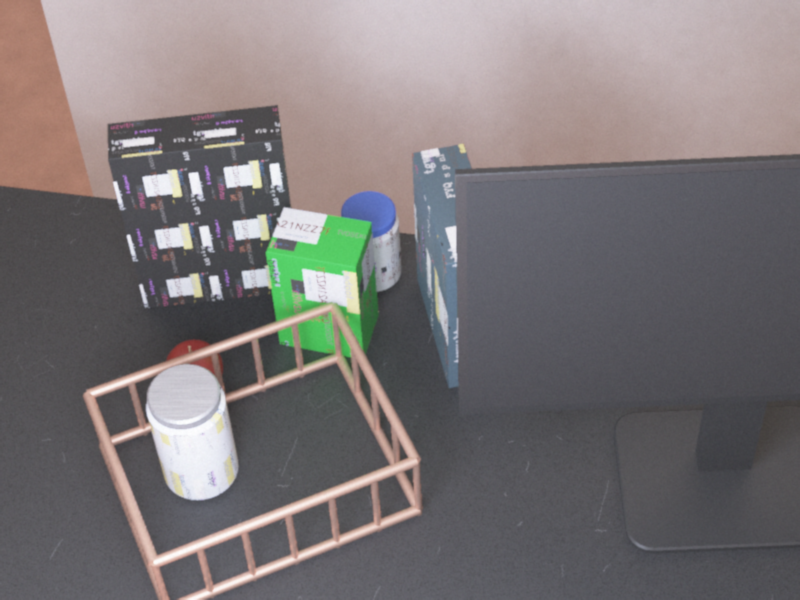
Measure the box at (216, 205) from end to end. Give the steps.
Real size: about 18.0 cm
Edge pixels: (122, 216), (289, 197)
Size in the image = sqrt((289 - 122)^2 + (216 - 197)^2) = 168 px
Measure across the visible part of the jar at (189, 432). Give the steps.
Real size: about 7.7 cm
Edge pixels: (155, 441), (229, 422)
Size in the image = sqrt((229 - 155)^2 + (441 - 422)^2) = 76 px
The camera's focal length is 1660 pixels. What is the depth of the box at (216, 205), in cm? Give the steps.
Depth = focal length * real size / size in the image = 1660 * 18.0 / 168 = 177.9 cm
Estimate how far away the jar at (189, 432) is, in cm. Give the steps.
Depth = focal length * real size / size in the image = 1660 * 7.7 / 76 = 168.2 cm
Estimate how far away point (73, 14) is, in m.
2.277
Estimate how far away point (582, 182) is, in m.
1.363
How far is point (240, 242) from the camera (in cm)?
183.6
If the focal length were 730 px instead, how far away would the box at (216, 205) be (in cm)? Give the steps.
Depth = focal length * real size / size in the image = 730 * 18.0 / 168 = 78.2 cm
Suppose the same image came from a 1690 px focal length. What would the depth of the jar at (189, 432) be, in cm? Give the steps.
Depth = focal length * real size / size in the image = 1690 * 7.7 / 76 = 171.2 cm
